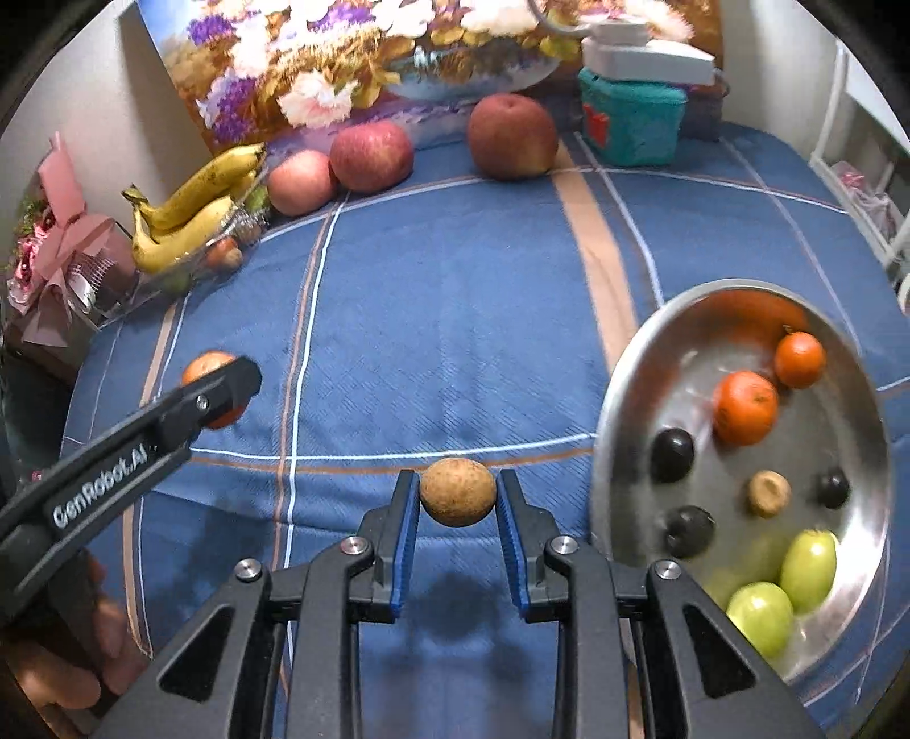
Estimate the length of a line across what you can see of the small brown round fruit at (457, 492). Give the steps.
Real span ≈ 2.4 cm
Endpoints: (457, 457), (457, 527)
Span in pixels = 527 − 457 = 70 px
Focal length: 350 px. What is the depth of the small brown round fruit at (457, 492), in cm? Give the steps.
Depth = focal length × real span ÷ span in pixels = 350 × 2.4 ÷ 70 = 12.0 cm
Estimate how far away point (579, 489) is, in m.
0.158
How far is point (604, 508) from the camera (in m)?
0.126
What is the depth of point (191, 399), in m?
0.098
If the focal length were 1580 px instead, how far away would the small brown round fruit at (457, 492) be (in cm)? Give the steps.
Depth = focal length × real span ÷ span in pixels = 1580 × 2.4 ÷ 70 = 54.2 cm
